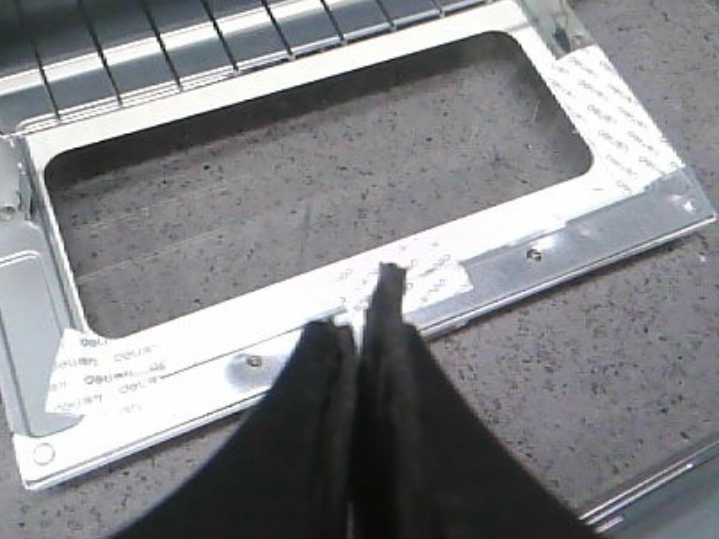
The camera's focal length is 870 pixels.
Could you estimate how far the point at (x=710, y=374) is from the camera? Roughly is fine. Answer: about 15 inches
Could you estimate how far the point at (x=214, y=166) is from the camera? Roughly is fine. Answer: about 16 inches
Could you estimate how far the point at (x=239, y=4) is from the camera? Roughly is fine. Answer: about 16 inches
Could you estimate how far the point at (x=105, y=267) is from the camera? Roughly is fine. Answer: about 15 inches
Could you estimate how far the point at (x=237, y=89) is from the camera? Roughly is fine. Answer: about 15 inches
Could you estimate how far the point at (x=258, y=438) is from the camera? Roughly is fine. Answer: about 4 inches
